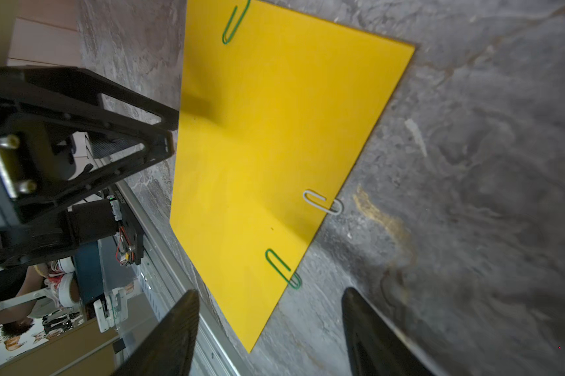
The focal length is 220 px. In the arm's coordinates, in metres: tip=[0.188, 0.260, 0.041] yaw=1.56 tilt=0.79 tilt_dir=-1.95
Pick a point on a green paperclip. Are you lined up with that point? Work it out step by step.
Green paperclip: at (294, 285)
Where the gripper would land, going straight down: (315, 267)
Offset right in the picture ~ -0.014 m
Offset up in the picture ~ -0.016 m
Picture right, in the arm's axes = (cos(yaw), sin(yaw)) = (cos(1.56), sin(1.56)) = (0.011, 1.000)
Picture up, in the arm's axes = (-sin(yaw), cos(yaw)) = (-1.000, 0.011)
Move = offset right * picture right + offset up * picture up = -0.014 * (0.011, 1.000) + (-0.016) * (-1.000, 0.011) = (0.016, -0.014) m
New position = tip + move = (0.188, 0.260) + (0.016, -0.014) = (0.204, 0.246) m
Distance to move = sqrt(0.016**2 + (-0.014)**2) = 0.021 m
Lined up (within 0.02 m)? 0.021 >= 0.02, so no
